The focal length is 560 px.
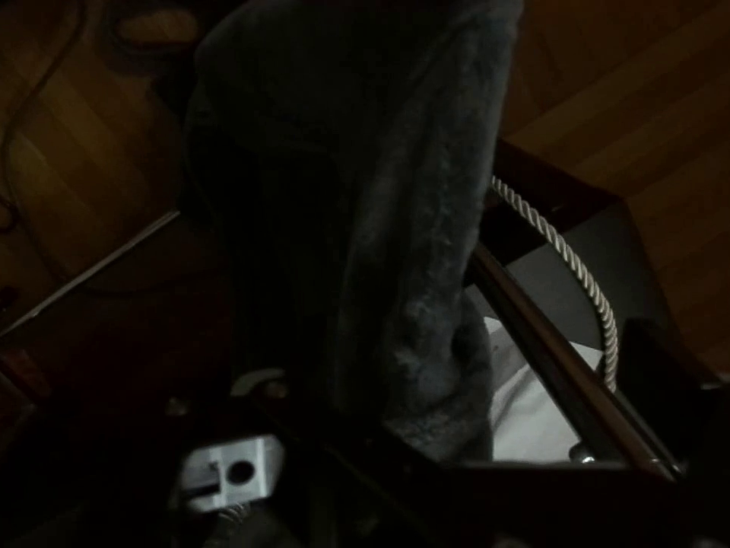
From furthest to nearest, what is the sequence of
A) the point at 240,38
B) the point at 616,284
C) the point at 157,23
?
the point at 157,23 → the point at 616,284 → the point at 240,38

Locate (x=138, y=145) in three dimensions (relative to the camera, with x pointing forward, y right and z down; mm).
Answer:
(880, -356, -202)

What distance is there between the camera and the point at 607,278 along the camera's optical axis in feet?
1.77

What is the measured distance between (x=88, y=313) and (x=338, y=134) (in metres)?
0.83

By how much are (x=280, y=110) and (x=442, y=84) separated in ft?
0.55

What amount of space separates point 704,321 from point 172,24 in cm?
108.0

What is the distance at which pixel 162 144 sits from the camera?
2.895 ft

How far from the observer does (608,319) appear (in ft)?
1.76

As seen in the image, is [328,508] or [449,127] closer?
[328,508]

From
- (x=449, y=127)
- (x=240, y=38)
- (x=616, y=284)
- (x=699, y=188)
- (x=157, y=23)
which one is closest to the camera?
(x=449, y=127)

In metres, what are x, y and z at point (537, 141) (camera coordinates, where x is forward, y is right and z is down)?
(0.932, 0.289, -0.222)

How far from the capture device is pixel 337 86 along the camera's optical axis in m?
0.27

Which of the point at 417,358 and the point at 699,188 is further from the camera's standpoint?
the point at 699,188

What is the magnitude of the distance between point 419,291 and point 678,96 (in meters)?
0.94

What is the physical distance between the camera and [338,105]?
0.890ft

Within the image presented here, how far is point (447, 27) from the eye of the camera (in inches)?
6.97

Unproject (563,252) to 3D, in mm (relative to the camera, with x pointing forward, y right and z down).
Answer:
(517, 184, -20)

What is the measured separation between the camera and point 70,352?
3.198 ft

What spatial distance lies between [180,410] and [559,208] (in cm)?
52.0

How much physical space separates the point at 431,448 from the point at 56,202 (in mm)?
902

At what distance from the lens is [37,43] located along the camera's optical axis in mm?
815

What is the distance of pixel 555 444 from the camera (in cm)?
49.7

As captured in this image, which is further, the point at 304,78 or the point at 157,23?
the point at 157,23
